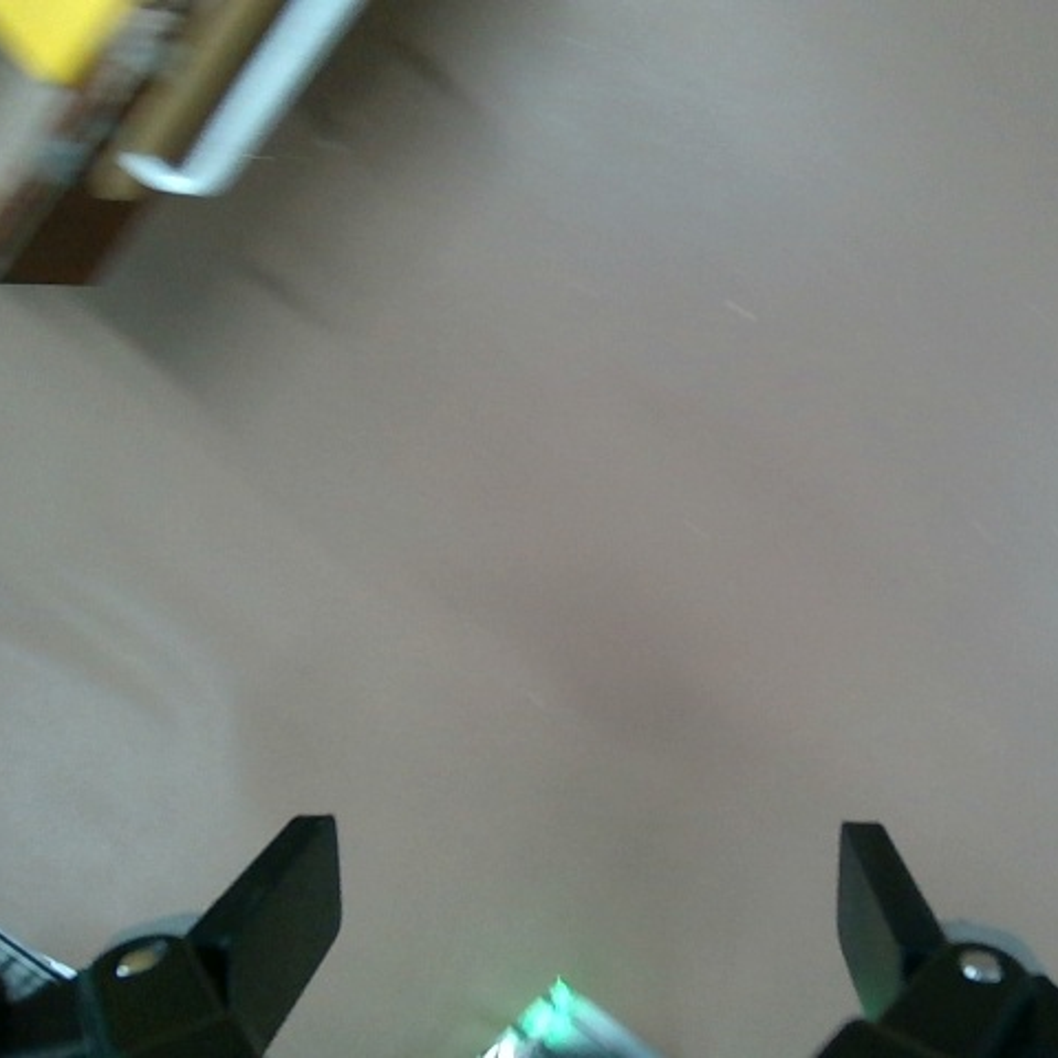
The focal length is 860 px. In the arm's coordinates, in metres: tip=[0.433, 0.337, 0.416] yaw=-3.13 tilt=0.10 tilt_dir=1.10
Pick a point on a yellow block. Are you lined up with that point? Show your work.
Yellow block: pixel (54, 38)
Spot straight below the gripper: (658, 494)
Offset right in the picture ~ -0.253 m
Offset up in the picture ~ 0.232 m
Picture right, in the arm's axes = (cos(yaw), sin(yaw)) = (cos(-3.13), sin(-3.13)) = (-1.000, -0.012)
Picture up, in the arm's axes = (-sin(yaw), cos(yaw)) = (0.012, -1.000)
Move = offset right * picture right + offset up * picture up = -0.253 * (-1.000, -0.012) + 0.232 * (0.012, -1.000) = (0.256, -0.229) m
New position = tip + move = (0.433, 0.337) + (0.256, -0.229) = (0.689, 0.108) m
Distance to move = sqrt(0.256**2 + (-0.229)**2) = 0.343 m
Lined up (within 0.02 m)? 0.343 >= 0.02, so no
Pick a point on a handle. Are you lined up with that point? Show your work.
Handle: pixel (278, 89)
Spot straight below the gripper: (658, 494)
Offset right in the picture ~ -0.171 m
Offset up in the picture ~ 0.219 m
Picture right, in the arm's axes = (cos(yaw), sin(yaw)) = (cos(-3.13), sin(-3.13)) = (-1.000, -0.012)
Picture up, in the arm's axes = (-sin(yaw), cos(yaw)) = (0.012, -1.000)
Move = offset right * picture right + offset up * picture up = -0.171 * (-1.000, -0.012) + 0.219 * (0.012, -1.000) = (0.174, -0.217) m
New position = tip + move = (0.433, 0.337) + (0.174, -0.217) = (0.607, 0.120) m
Distance to move = sqrt(0.174**2 + (-0.217)**2) = 0.278 m
Lined up (within 0.02 m)? 0.278 >= 0.02, so no
